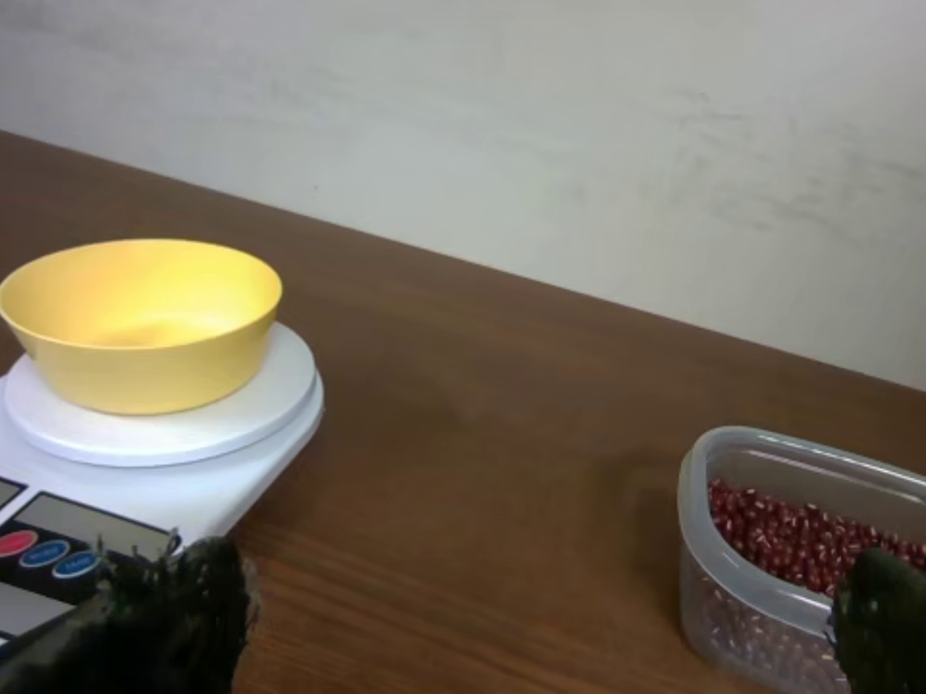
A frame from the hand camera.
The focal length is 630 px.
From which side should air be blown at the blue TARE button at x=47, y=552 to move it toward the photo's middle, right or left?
left
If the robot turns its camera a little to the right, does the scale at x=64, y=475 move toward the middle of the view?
no
